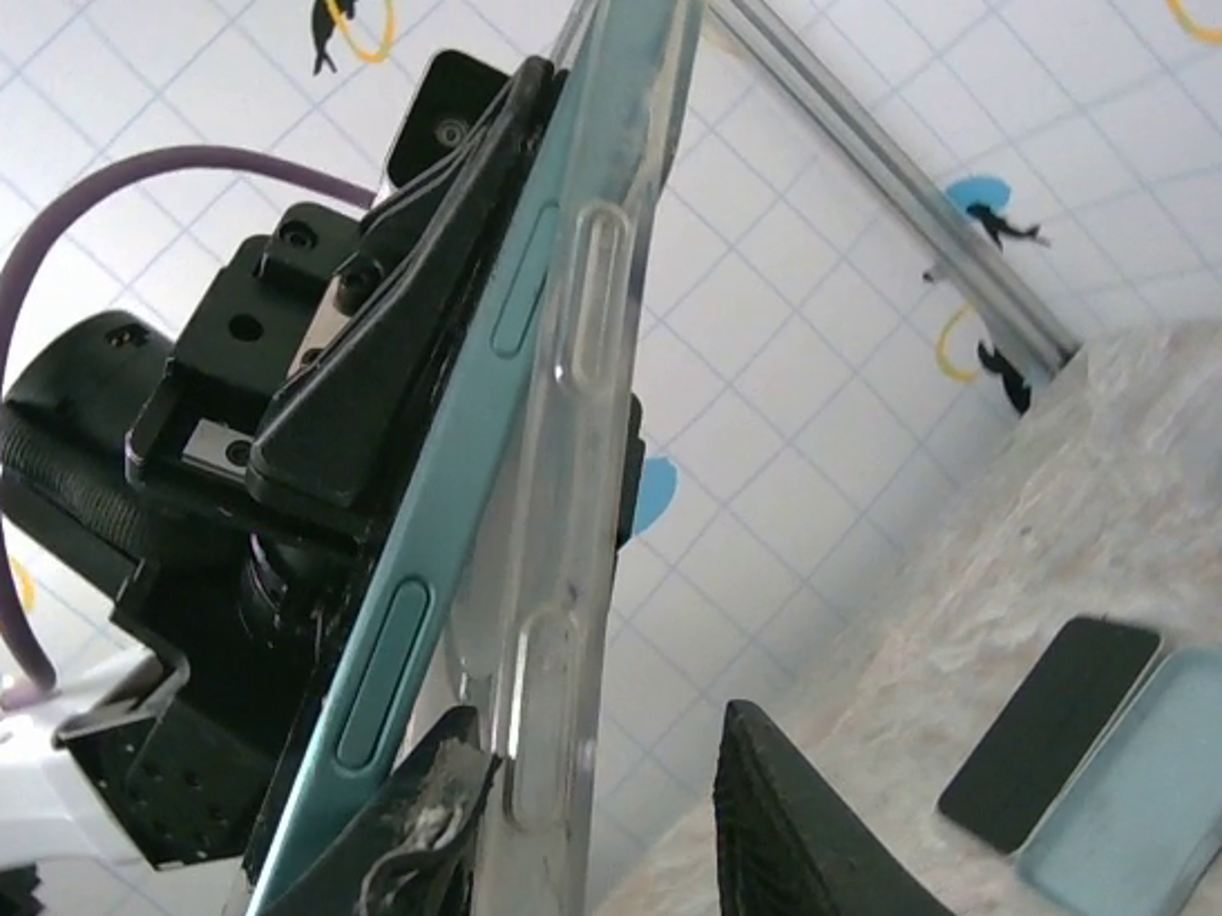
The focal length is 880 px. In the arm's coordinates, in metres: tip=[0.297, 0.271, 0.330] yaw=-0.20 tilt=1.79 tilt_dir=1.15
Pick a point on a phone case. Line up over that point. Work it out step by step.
Phone case: pixel (586, 407)
Where the gripper would land: (601, 749)
Offset right in the picture ≈ 0.024 m
Offset up in the picture ≈ 0.012 m
Picture right, in the arm's axes = (cos(yaw), sin(yaw)) = (cos(-0.20), sin(-0.20)) = (0.980, -0.199)
Picture up, in the arm's axes = (-sin(yaw), cos(yaw)) = (0.199, 0.980)
Move = offset right · picture right + offset up · picture up = 0.024 · (0.980, -0.199) + 0.012 · (0.199, 0.980) = (0.026, 0.007) m
New position = tip + move = (0.297, 0.271) + (0.026, 0.007) = (0.323, 0.278) m
Distance to move = √(0.026² + 0.007²) = 0.027 m
Lined up before the move (within 0.02 m)? 0.027 ≥ 0.02, so no
